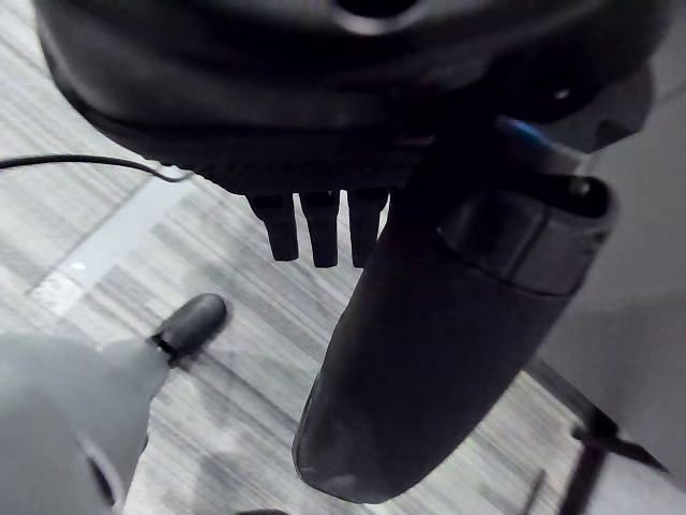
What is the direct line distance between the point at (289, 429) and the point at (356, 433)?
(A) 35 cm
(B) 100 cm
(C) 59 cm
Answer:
C
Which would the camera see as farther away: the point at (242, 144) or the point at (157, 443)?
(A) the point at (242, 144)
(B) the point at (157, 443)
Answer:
B
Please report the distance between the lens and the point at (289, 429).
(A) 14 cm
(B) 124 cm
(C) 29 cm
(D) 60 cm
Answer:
D
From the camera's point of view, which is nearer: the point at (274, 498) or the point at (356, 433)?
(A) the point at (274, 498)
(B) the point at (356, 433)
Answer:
B
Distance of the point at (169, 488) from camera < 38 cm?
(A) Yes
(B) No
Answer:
B
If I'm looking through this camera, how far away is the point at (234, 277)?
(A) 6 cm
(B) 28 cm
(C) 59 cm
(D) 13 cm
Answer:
C
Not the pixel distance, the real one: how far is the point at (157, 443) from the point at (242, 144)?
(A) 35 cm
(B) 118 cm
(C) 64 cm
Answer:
C
